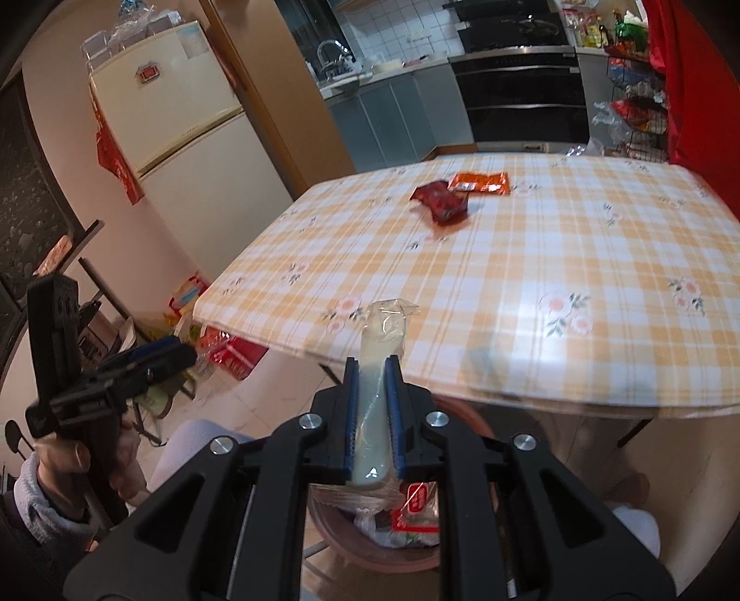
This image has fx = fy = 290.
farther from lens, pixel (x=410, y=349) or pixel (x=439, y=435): Pixel (x=410, y=349).
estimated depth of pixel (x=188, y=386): 1167 millimeters.
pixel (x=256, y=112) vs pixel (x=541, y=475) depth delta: 815 millimeters.
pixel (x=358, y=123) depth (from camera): 1351 millimeters.
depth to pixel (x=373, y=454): 87 millimeters.
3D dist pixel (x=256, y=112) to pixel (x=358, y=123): 655 millimeters.
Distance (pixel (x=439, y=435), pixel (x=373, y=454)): 28 millimeters.
